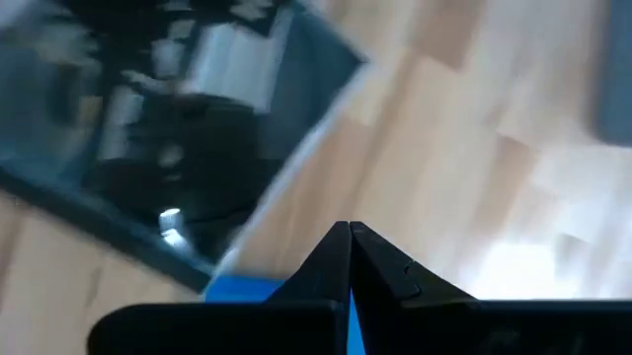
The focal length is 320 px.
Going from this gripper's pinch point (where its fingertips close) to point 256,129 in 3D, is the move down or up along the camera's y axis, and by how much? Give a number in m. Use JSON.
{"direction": "up", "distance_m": 0.041}

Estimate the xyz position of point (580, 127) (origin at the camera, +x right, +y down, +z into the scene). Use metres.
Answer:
(0.179, -0.035, 0.219)

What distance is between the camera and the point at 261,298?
156mm

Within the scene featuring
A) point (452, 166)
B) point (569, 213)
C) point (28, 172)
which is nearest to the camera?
point (28, 172)

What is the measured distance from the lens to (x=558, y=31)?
0.665 feet

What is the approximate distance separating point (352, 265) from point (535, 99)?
0.193m

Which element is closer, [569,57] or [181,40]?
[181,40]

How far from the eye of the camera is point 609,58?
0.219m

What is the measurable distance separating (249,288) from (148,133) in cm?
8.5

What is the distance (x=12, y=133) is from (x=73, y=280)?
0.207 ft

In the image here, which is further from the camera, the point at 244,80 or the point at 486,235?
the point at 486,235

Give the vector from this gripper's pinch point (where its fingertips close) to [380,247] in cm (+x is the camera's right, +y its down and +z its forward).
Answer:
(0.5, -0.1, -2.6)

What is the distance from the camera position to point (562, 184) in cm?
22.1

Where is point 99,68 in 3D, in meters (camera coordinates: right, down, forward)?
(-0.089, -0.044, 0.126)

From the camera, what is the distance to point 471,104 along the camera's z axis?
0.188 m

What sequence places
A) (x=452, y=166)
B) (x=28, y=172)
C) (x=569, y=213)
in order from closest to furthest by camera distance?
(x=28, y=172) → (x=452, y=166) → (x=569, y=213)

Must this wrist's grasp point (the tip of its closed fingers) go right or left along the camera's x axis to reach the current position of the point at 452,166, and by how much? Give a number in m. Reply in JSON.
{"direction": "right", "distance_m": 0.067}

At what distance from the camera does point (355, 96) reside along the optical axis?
0.164 metres

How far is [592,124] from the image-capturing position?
8.77 inches

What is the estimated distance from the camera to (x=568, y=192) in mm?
223

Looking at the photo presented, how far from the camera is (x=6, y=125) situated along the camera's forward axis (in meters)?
0.120

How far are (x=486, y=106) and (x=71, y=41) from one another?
208mm

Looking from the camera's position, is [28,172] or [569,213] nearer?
[28,172]

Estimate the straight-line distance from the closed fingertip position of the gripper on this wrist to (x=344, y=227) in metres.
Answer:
0.010

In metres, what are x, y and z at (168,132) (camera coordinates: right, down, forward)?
(-0.065, -0.020, 0.136)

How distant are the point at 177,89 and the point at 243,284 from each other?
0.312 feet

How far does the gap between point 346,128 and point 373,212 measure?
0.048 m
